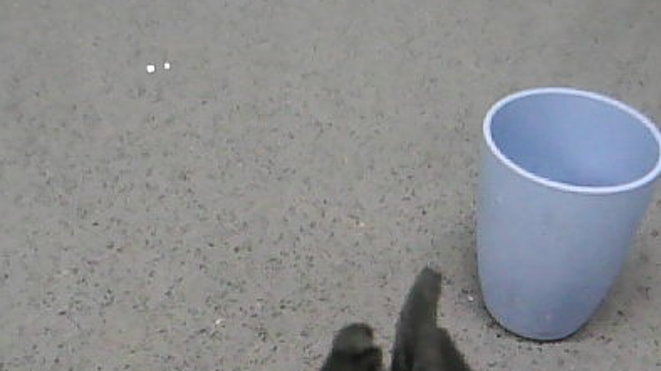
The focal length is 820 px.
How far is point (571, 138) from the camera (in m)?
0.396
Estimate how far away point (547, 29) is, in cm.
66.6
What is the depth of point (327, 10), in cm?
67.0
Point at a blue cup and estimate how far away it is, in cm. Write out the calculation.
Location: (574, 160)
Opposite edges: (561, 338), (578, 91)
Span in the image = √((578 - 561)² + (338 - 91)²) = 248 px
Real span ≈ 11.7 cm
Depth = focal length × real span / span in the image = 820 × 11.7 / 248 = 38.7 cm
